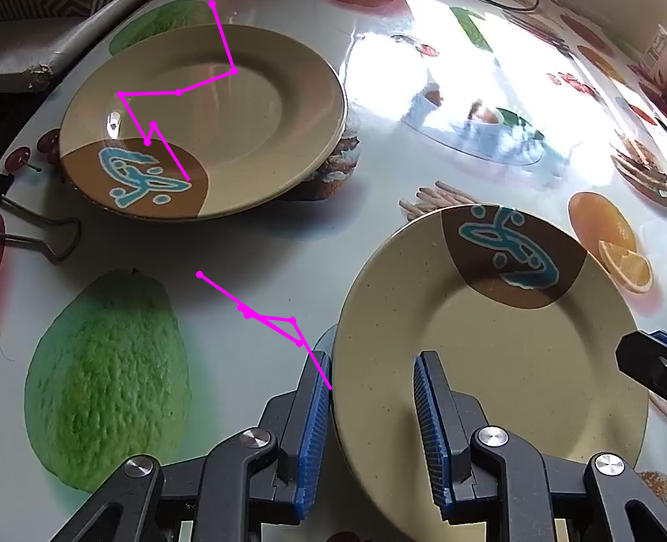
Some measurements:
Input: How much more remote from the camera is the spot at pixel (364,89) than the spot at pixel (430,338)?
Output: 3.2 inches
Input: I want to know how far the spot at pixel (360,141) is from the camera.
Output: 7.8 inches
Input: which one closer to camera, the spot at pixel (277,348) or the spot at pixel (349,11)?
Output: the spot at pixel (277,348)
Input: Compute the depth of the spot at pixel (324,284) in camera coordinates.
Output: 6.3 inches
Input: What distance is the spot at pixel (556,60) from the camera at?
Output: 12.3 inches
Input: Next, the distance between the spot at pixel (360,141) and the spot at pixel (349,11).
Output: 6.2 inches
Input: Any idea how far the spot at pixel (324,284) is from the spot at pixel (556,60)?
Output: 14.1 inches
